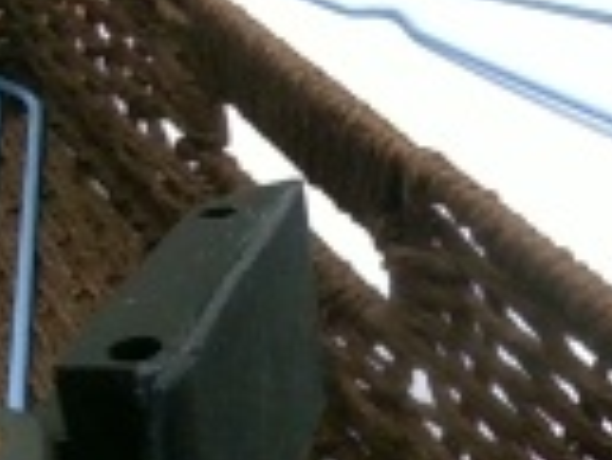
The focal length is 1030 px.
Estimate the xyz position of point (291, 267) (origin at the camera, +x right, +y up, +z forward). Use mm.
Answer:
(-1, -4, 107)

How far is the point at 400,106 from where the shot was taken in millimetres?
417

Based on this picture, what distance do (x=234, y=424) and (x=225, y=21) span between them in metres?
0.18

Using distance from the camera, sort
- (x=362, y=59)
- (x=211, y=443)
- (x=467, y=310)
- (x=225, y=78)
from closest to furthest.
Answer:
1. (x=211, y=443)
2. (x=467, y=310)
3. (x=225, y=78)
4. (x=362, y=59)

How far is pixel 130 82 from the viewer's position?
319mm

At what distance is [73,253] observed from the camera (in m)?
0.35

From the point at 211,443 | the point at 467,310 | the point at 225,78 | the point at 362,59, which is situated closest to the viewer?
the point at 211,443

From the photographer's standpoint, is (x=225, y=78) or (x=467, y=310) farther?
(x=225, y=78)

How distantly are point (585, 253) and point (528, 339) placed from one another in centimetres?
16.3

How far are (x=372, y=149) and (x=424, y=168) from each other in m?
0.01

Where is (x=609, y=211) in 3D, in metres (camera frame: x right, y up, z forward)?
(0.111, 0.008, 0.368)

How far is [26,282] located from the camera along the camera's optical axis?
1.110 feet

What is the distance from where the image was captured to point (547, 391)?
0.20 metres

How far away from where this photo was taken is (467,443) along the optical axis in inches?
8.82

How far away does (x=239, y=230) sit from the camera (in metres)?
0.10

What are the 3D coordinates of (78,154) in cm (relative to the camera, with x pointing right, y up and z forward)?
(-7.6, 2.5, 38.3)

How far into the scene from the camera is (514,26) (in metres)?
0.46

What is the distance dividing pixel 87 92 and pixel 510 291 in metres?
0.20

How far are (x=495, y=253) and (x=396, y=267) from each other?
3.6cm

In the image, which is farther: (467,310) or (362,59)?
(362,59)

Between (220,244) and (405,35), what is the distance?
0.37 metres

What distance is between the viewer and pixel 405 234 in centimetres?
22.2
